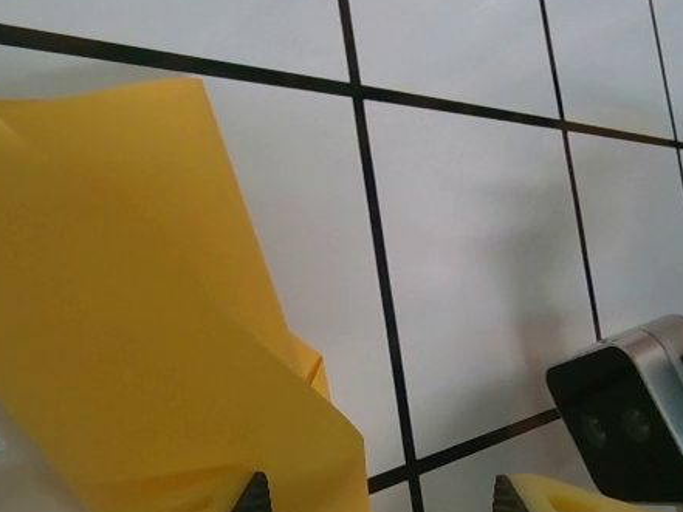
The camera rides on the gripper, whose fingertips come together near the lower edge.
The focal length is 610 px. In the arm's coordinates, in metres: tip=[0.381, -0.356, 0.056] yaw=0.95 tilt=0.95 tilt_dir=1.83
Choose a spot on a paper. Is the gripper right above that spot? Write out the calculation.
Paper: at (82, 291)
Going straight down, the gripper lands at: (268, 484)
Error right in the picture ≈ -0.036 m
Error up in the picture ≈ 0.033 m
Picture right, in the arm's axes = (cos(yaw), sin(yaw)) = (cos(0.95), sin(0.95)) = (0.582, 0.813)
Picture up, in the arm's axes = (-sin(yaw), cos(yaw)) = (-0.813, 0.582)
Move = error right · picture right + error up · picture up = -0.036 · (0.582, 0.813) + 0.033 · (-0.813, 0.582) = (-0.048, -0.010) m
New position = tip + move = (0.381, -0.356) + (-0.048, -0.010) = (0.333, -0.366) m
Distance to move = √((-0.048)² + (-0.010)²) = 0.049 m
Lined up (within 0.02 m)? 0.049 ≥ 0.02, so no
